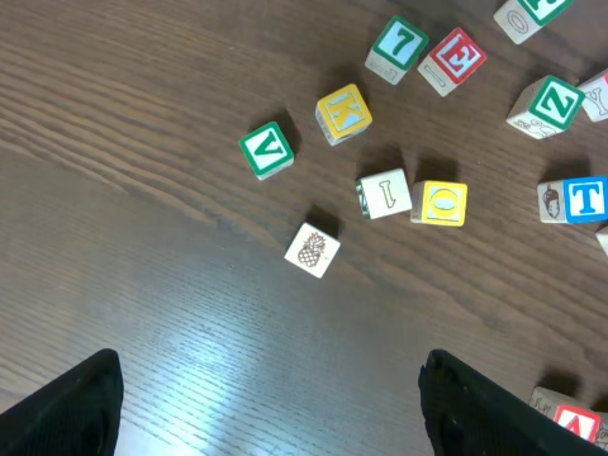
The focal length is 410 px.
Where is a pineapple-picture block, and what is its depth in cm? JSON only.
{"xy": [313, 247], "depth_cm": 29.2}
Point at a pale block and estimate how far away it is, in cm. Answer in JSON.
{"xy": [564, 411], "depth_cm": 28.6}
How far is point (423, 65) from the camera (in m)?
0.302
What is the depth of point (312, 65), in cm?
31.9
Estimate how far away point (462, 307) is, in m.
0.317
